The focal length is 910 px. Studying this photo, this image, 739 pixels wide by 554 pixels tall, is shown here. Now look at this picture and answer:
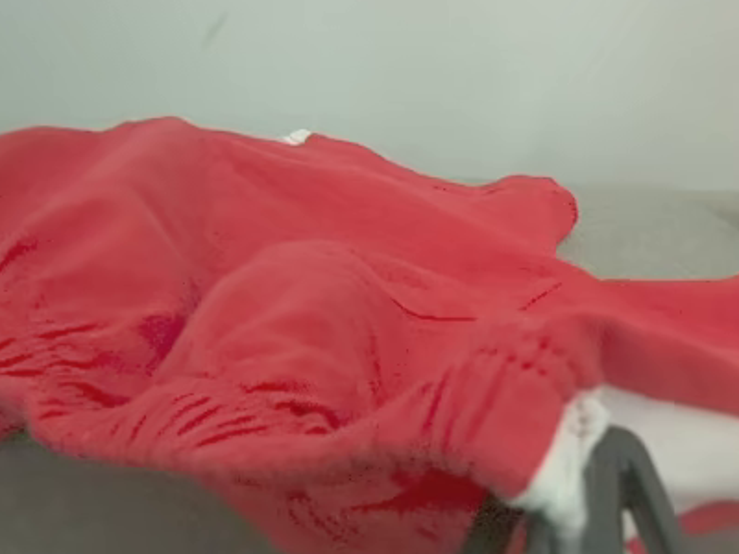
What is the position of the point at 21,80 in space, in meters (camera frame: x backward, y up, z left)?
(-0.507, 0.095, 0.170)

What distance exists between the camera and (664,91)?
700 millimetres

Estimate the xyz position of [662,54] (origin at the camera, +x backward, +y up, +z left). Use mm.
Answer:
(-681, 170, -222)

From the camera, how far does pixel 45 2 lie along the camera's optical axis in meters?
0.494

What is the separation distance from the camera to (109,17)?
510 mm

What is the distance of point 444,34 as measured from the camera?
59.9 centimetres

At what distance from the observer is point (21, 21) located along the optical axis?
0.494 m

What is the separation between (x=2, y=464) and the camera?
22.1 centimetres

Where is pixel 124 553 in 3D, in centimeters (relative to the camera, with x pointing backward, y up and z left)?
(-20.6, -6.2, 5.4)

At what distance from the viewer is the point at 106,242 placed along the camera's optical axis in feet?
0.762

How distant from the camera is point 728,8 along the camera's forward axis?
26.88 inches

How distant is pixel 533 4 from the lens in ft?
2.014
